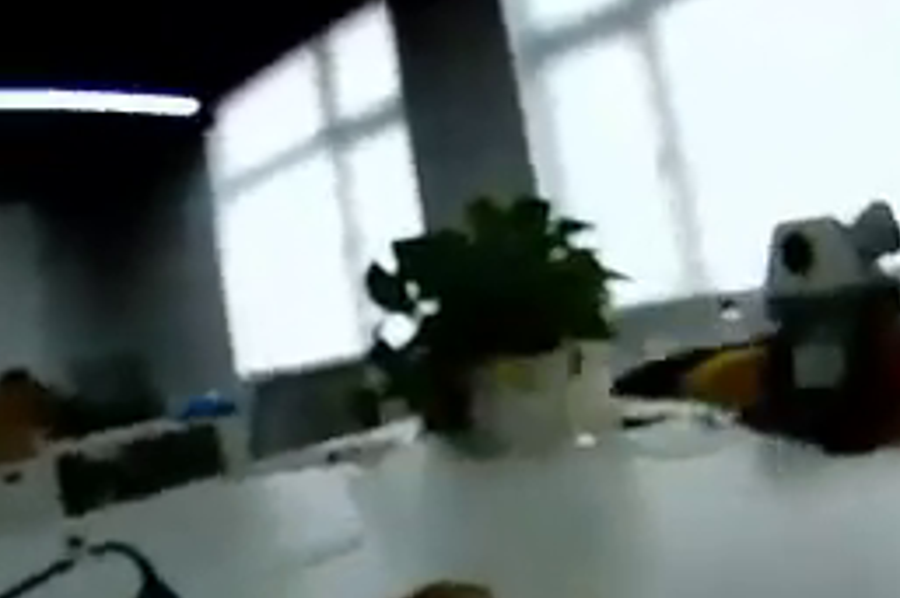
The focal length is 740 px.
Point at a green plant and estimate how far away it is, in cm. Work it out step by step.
Position in the image: (499, 285)
Opposite edges: (374, 369), (580, 242)
Size in pixels = √((580 − 374)² + (369 − 242)²) = 242 px
Actual size ≈ 35.1 cm
Distance from the camera = focal length × actual size ÷ size in pixels = 740 × 35.1 ÷ 242 = 107.3 cm
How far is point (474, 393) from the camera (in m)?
1.05
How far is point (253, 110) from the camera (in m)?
4.00
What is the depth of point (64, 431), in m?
2.97
